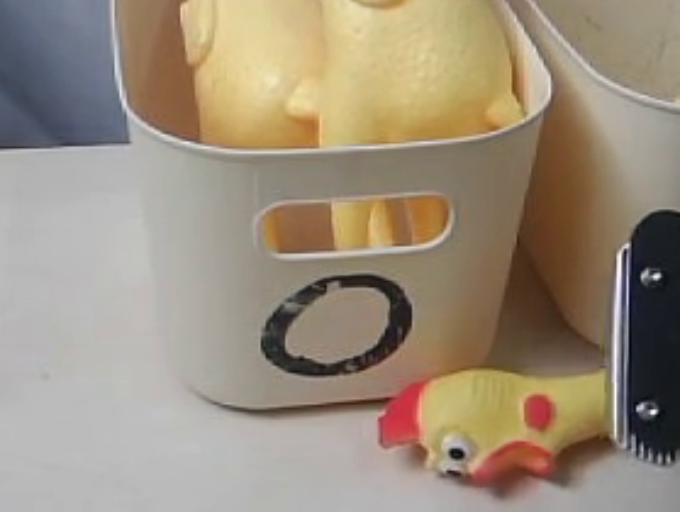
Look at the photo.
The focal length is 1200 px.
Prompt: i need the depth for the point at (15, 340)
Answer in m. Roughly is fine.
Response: ~0.58 m

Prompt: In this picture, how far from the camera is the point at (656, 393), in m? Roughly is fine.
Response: ~0.38 m

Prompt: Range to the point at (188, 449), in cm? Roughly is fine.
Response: ~52 cm

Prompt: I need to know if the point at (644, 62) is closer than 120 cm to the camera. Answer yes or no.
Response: yes

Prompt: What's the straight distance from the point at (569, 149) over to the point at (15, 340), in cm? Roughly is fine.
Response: ~28 cm

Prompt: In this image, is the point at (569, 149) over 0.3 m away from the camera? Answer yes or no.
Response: yes

